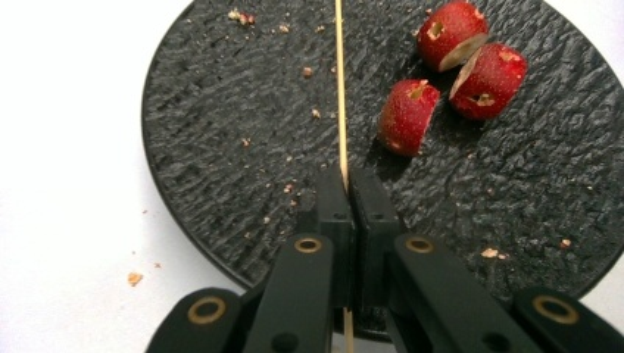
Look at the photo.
Prompt: Suppose a robot drags the red fruit chunk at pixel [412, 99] a little to the left. Relative to the image, is that toward the centre or away from the centre?
Response: Toward the centre.

Prompt: If the image were flipped top to bottom before planning, on which side, left or right, would the red fruit chunk appear?
Response: Right.

